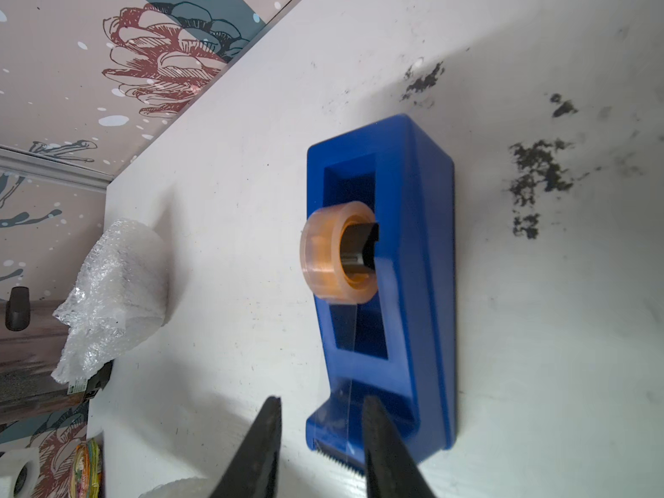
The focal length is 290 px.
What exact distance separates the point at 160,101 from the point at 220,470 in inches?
20.12

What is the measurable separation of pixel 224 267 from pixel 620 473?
0.317 metres

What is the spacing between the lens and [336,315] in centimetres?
14.7

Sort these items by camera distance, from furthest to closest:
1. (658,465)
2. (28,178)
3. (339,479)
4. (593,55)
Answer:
1. (28,178)
2. (339,479)
3. (593,55)
4. (658,465)

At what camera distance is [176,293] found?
0.387 metres

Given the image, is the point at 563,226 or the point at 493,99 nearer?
the point at 563,226

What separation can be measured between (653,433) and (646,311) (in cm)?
4.4

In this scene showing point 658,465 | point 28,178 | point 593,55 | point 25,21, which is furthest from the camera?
point 28,178

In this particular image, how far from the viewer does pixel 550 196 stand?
145 mm

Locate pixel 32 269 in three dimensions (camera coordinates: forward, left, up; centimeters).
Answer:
(60.6, 66.5, -4.2)

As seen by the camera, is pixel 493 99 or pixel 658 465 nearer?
pixel 658 465

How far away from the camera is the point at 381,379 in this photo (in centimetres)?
13.6

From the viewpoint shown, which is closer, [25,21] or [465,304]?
[465,304]

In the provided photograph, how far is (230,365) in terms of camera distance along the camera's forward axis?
29.4cm

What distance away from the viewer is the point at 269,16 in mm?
340

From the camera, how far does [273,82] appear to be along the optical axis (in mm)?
294

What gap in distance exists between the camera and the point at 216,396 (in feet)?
1.000

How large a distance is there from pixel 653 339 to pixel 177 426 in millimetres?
431

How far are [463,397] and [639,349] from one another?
0.247 ft

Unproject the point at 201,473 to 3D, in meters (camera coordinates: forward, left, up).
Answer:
(0.308, 0.143, -0.230)

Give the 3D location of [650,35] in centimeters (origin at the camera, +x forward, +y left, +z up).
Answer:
(12.9, -13.7, 8.6)

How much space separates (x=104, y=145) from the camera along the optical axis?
58.9 centimetres

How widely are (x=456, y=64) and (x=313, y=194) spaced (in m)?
0.120
